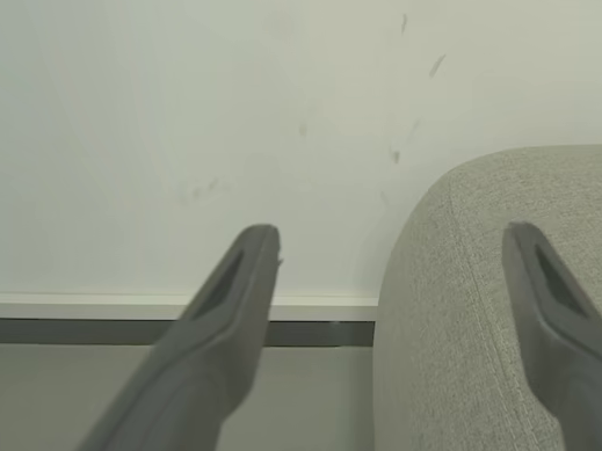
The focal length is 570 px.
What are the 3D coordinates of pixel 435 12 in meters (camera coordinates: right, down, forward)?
(0.114, -0.184, 0.471)

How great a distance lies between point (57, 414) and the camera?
613mm

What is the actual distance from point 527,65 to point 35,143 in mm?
463

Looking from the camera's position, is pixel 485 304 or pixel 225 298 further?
pixel 485 304

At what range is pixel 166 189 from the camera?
1.920 feet

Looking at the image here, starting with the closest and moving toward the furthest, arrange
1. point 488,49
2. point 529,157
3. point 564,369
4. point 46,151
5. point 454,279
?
point 564,369 < point 454,279 < point 529,157 < point 488,49 < point 46,151

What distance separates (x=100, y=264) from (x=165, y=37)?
0.850 ft

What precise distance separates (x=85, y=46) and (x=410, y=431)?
1.396ft

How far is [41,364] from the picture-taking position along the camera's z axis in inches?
26.27

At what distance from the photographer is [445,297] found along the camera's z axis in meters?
0.299

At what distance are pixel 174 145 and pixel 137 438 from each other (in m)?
0.507

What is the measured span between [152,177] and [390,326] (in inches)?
12.21

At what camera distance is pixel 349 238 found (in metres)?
0.595

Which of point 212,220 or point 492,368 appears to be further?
point 212,220

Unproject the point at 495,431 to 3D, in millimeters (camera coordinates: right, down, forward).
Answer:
(78, 84, 217)

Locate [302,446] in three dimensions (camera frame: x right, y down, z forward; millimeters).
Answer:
(1, 221, 566)

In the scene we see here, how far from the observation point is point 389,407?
33.3cm

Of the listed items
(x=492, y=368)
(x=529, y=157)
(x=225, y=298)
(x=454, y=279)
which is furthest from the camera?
(x=529, y=157)

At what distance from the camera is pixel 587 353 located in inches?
2.84

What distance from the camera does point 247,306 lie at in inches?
3.75

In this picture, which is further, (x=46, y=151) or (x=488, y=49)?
(x=46, y=151)

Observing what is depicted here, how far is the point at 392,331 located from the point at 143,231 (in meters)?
0.337

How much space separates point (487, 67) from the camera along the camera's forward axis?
0.489 metres
